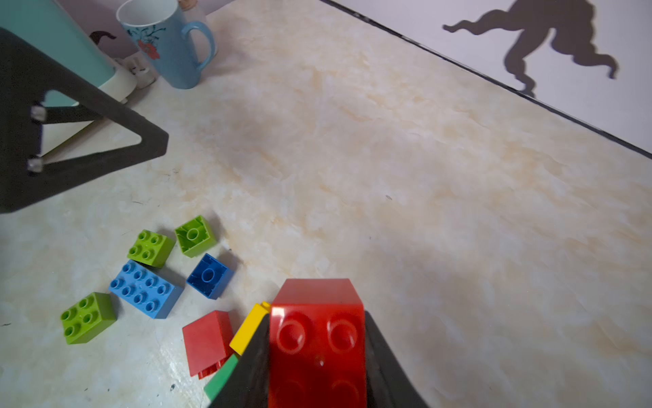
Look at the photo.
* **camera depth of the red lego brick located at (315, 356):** 0.08 m
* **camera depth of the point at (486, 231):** 0.28 m
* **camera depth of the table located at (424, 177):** 0.31 m
